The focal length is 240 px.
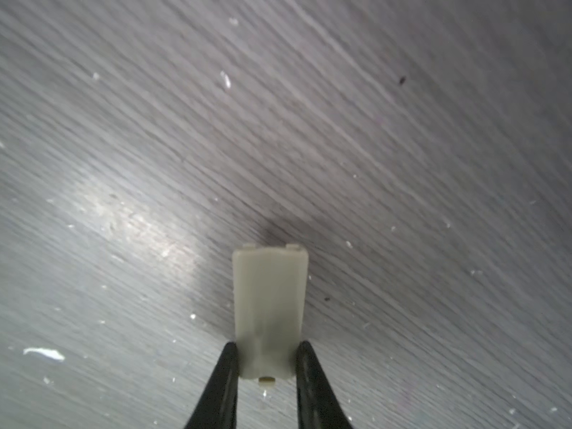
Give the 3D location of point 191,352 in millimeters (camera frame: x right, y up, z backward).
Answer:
(-41, -56, -100)

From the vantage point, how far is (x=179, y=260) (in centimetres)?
8.9

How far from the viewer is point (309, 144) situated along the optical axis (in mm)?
83

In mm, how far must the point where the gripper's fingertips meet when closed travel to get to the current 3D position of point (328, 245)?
47

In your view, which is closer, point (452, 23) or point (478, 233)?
point (452, 23)

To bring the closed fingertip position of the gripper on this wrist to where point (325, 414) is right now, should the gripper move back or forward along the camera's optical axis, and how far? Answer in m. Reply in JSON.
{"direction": "back", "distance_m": 0.034}

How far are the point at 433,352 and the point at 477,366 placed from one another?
0.081 feet

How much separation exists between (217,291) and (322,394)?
0.05m

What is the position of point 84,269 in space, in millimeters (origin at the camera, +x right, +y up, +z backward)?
(-77, -20, -86)

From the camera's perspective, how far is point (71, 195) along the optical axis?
0.257 ft

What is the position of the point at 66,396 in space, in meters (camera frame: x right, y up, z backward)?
(-0.100, -0.077, -0.100)

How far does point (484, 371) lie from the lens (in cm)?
12.0

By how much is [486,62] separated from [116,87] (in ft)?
0.39

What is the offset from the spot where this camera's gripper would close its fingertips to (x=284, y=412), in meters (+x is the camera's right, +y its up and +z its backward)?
(0.008, -0.038, -0.021)

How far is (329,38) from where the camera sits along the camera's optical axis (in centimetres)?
7.6

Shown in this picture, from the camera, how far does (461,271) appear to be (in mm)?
104

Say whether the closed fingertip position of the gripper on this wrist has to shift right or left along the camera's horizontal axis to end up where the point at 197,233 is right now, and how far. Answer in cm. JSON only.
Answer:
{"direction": "left", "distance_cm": 2.5}

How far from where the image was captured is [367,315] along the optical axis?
0.344 feet

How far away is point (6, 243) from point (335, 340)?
0.13 metres

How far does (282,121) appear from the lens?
0.263ft

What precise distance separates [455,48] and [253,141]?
0.07m

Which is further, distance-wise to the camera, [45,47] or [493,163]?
[493,163]

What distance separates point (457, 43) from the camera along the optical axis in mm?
81

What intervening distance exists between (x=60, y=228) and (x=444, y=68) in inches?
5.54
